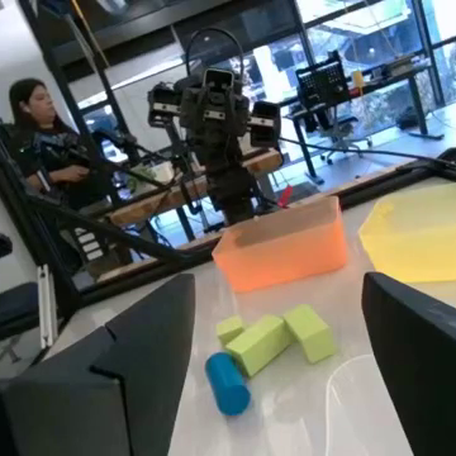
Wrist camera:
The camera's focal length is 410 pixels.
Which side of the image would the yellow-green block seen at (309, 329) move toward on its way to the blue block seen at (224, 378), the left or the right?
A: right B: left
B
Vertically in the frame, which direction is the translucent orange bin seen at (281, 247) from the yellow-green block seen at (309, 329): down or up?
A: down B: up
B
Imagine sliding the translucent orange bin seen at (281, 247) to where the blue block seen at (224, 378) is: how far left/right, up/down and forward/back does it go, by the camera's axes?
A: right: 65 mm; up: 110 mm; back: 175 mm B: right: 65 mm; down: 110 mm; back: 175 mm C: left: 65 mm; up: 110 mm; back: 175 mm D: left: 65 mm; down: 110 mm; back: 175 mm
D
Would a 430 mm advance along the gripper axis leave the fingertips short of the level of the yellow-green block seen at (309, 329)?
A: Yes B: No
B
